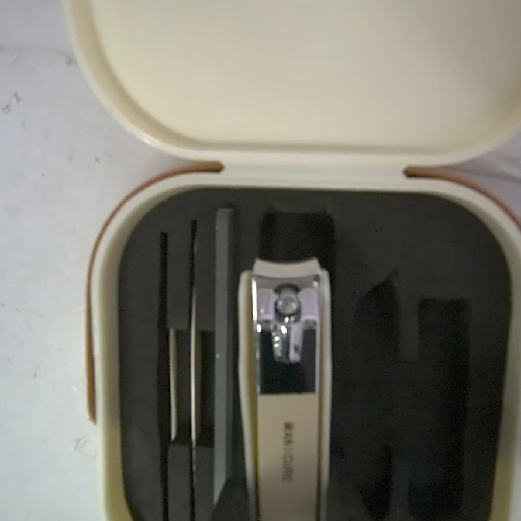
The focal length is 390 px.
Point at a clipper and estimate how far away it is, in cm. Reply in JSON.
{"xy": [286, 417], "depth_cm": 8.3}
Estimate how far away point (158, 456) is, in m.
0.107
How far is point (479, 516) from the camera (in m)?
0.103
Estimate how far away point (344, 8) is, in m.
0.085
